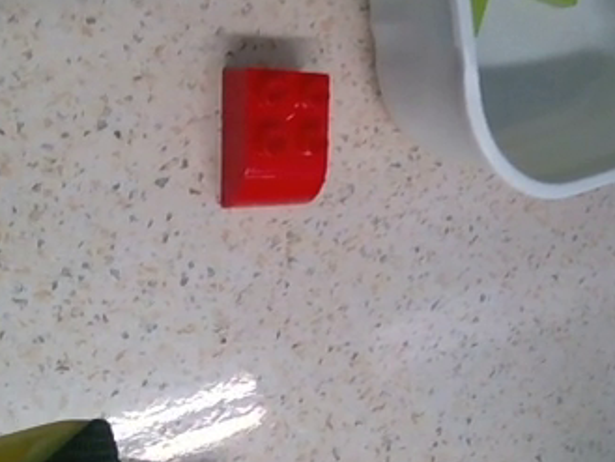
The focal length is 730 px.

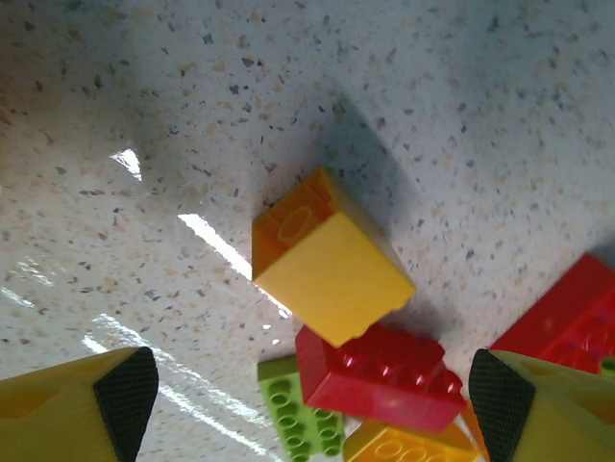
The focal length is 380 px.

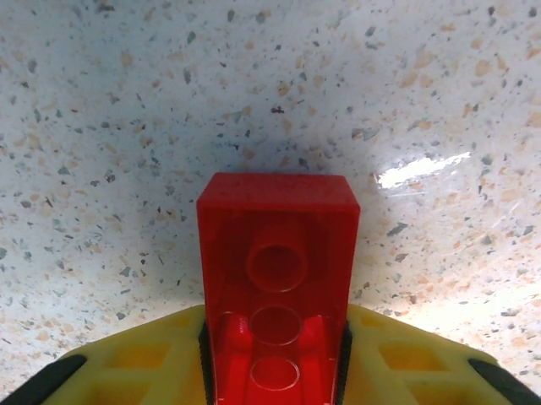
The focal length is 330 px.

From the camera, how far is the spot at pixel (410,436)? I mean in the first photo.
approximately 31.8 cm
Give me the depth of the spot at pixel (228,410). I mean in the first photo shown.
approximately 26.9 cm
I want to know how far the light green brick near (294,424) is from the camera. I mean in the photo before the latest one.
approximately 16.5 cm
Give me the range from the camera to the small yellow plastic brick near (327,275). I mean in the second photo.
approximately 10.3 cm
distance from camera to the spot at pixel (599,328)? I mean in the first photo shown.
approximately 37.9 cm
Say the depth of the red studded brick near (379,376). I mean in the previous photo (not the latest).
approximately 13.2 cm
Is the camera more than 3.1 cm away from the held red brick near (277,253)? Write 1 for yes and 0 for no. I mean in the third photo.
1
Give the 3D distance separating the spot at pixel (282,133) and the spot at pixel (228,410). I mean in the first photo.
approximately 10.2 cm
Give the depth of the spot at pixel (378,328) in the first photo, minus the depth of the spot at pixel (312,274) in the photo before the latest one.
19.8 cm
